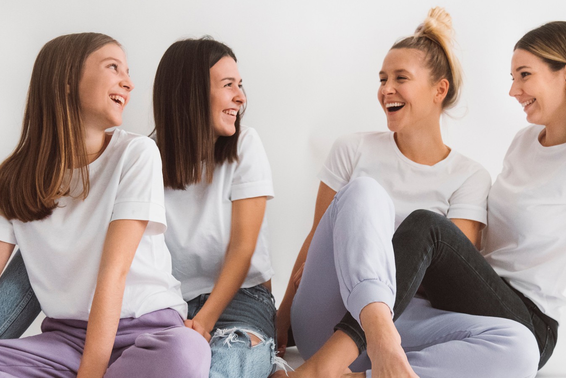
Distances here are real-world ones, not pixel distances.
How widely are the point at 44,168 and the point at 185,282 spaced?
46cm

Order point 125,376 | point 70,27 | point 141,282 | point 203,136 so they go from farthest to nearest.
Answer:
point 70,27 → point 203,136 → point 141,282 → point 125,376

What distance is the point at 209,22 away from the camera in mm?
2360

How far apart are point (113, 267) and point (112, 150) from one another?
298 millimetres

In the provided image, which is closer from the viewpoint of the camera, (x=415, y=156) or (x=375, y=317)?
(x=375, y=317)

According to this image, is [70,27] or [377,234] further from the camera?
[70,27]

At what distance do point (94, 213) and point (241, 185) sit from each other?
0.42m

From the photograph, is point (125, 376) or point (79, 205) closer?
point (125, 376)

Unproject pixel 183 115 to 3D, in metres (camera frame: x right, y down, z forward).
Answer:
(-0.25, -0.19, 1.69)

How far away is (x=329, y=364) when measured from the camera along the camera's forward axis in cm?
134

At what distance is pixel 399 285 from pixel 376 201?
188 mm

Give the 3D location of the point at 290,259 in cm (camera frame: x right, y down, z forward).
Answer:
(3, 26, 240)

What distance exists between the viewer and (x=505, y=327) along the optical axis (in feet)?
4.65

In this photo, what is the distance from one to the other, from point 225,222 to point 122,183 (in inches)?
14.5

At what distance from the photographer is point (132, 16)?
91.9 inches

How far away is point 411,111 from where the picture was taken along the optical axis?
6.14 feet

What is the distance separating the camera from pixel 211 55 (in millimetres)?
1726

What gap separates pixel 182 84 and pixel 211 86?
7 centimetres

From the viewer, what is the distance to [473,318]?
1482mm

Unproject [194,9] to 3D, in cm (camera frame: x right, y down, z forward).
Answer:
(-31, -63, 236)

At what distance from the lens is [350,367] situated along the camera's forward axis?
1.59 metres

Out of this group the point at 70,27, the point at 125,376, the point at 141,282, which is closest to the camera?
the point at 125,376

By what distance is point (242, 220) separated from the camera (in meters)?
1.65
